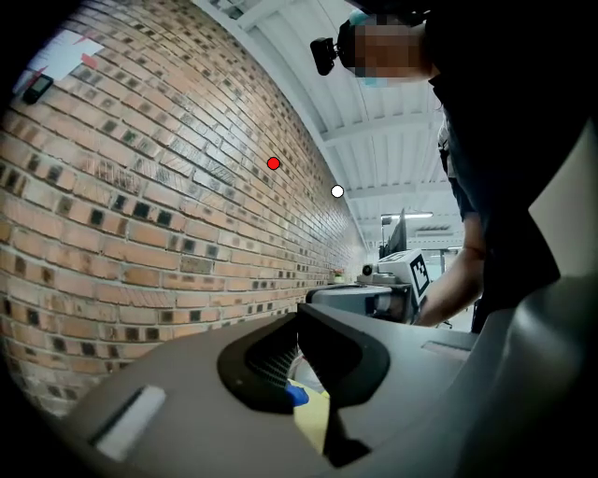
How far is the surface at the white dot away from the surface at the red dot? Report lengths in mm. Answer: 1585 millimetres.
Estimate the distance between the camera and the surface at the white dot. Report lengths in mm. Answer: 2152 millimetres.
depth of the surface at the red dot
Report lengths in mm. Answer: 798 millimetres.
